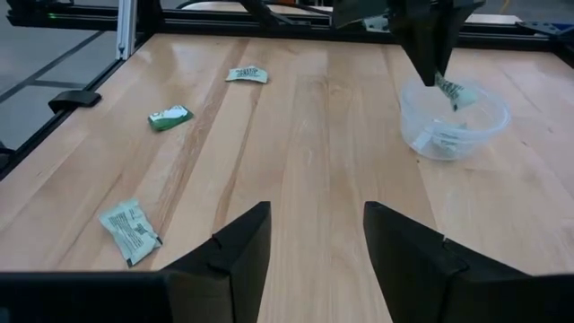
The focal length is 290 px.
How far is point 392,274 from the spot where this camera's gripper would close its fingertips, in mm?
35

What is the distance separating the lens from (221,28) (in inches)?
20.73

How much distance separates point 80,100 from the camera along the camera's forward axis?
14.57 inches

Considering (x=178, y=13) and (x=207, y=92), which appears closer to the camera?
(x=207, y=92)

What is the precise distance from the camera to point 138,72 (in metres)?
0.44

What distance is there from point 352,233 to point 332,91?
0.22 meters

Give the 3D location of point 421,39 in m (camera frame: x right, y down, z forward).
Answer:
(0.130, -0.120, 0.279)

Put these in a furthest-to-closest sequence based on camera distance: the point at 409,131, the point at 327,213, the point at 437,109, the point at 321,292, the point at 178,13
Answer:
the point at 178,13, the point at 437,109, the point at 409,131, the point at 327,213, the point at 321,292

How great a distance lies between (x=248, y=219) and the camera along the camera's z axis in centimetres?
8.8

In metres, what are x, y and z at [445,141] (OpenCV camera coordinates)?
(0.152, -0.021, 0.279)

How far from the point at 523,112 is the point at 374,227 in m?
0.40

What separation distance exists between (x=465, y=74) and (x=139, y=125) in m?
0.47

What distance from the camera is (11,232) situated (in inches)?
9.65

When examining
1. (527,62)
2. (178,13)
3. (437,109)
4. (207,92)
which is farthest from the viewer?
(178,13)

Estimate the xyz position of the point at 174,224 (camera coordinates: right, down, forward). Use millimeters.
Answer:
(-99, 54, 253)

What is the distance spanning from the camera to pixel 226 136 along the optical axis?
33.5cm

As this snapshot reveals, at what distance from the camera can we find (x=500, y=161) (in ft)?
1.02

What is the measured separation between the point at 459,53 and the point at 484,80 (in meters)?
0.09

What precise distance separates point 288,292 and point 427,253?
16.9 cm

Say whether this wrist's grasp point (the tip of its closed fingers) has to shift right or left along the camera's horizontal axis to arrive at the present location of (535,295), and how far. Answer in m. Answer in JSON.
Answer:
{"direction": "right", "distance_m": 0.024}

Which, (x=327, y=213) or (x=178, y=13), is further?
(x=178, y=13)

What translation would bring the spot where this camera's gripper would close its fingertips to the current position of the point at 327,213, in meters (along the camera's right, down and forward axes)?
(0.025, 0.027, 0.153)

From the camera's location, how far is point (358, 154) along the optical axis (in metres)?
0.32

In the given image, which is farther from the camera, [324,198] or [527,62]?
[527,62]

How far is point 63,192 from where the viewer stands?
27.6 cm

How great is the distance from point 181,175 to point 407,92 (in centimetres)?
26.2

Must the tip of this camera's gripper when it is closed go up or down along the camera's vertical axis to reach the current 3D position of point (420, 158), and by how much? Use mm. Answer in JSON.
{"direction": "up", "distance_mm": 24}
